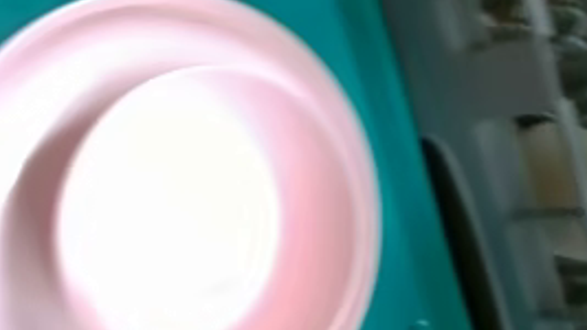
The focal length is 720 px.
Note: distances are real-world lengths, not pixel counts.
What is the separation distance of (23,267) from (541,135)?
0.220m

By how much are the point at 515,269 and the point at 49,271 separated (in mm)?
211

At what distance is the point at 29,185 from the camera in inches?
10.64

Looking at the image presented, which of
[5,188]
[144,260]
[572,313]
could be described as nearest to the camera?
[5,188]

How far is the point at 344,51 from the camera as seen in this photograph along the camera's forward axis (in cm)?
35.8

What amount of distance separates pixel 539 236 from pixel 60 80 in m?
0.224

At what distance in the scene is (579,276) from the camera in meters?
0.327

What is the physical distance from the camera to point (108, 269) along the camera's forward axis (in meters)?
0.284

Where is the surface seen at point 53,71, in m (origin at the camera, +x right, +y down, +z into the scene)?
(-0.087, -0.035, 0.274)

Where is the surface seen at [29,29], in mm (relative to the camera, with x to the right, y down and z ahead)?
(-91, -47, 259)

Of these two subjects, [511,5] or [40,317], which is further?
[511,5]

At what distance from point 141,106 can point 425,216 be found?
15.7 cm

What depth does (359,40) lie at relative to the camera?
356 mm

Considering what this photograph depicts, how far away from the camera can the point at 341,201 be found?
302 millimetres

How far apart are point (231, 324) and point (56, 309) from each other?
0.072 m

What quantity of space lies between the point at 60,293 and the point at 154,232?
0.143ft

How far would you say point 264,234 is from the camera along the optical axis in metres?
0.320

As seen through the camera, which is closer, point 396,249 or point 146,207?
point 146,207

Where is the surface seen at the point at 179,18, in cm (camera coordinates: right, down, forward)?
(-4.5, -5.9, 29.3)

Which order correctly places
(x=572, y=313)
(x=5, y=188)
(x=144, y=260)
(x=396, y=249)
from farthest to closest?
(x=396, y=249) → (x=572, y=313) → (x=144, y=260) → (x=5, y=188)

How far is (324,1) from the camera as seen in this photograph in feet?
1.162

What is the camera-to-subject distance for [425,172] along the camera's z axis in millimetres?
363
